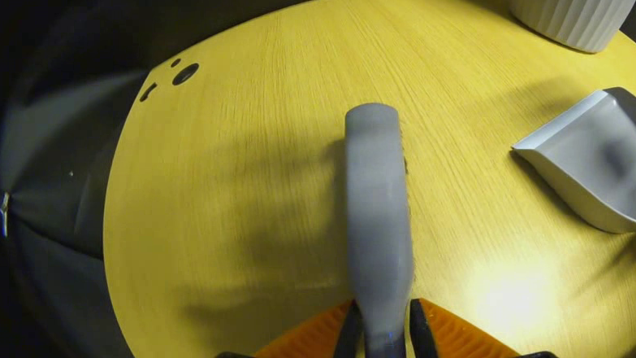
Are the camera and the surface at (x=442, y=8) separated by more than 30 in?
no
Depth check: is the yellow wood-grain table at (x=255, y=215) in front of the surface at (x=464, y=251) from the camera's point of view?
no
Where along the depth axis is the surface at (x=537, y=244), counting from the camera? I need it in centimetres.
about 13.8 cm
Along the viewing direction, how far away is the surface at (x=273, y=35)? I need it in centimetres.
about 33.1 cm
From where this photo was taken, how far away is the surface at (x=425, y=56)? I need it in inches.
about 9.4 in
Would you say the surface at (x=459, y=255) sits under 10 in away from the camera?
yes
